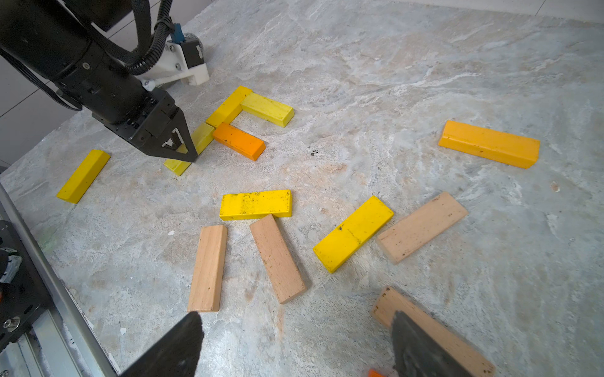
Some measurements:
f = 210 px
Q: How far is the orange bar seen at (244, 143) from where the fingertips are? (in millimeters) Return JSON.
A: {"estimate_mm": 265}
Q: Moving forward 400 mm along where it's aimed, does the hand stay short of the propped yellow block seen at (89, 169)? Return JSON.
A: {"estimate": false}
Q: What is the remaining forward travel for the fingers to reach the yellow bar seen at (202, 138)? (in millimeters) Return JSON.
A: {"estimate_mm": 279}
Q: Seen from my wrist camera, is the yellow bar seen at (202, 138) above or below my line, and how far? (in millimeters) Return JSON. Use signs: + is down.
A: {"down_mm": -18}
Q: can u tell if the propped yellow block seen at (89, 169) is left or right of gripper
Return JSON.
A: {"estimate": "left"}
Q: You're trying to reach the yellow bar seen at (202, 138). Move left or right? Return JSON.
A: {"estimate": "left"}
